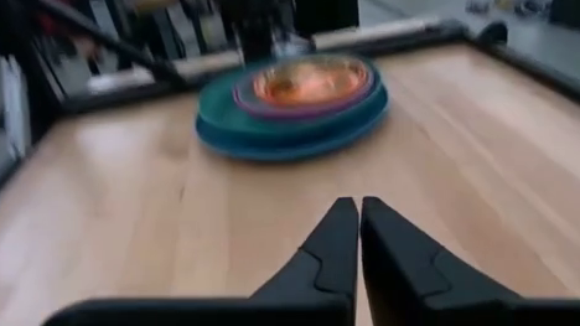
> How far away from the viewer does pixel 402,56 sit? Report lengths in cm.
67.4
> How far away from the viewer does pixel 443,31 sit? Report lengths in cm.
71.4
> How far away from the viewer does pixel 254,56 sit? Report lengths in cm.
66.7
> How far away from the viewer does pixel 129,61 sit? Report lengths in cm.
65.4
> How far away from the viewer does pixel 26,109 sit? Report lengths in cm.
61.6
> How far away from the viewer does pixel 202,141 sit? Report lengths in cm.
53.0
